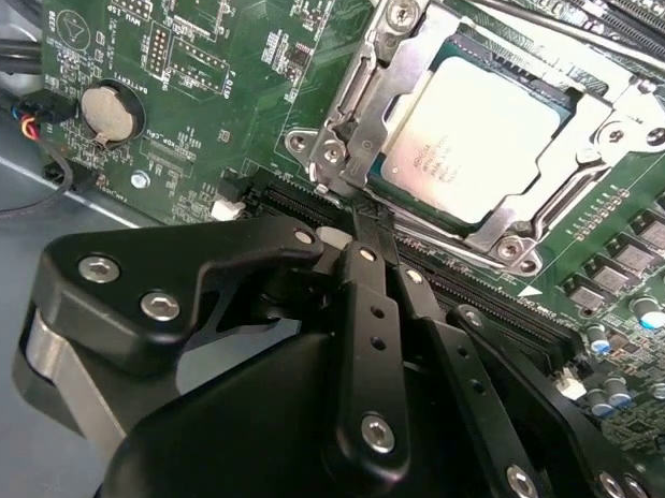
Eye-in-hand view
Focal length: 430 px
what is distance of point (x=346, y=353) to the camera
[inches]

3 in

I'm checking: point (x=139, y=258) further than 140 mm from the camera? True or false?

false

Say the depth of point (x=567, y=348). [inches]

6 in

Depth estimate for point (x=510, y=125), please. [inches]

5 in

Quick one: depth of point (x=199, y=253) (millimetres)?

85 mm

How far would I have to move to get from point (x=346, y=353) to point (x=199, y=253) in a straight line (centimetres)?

4 cm

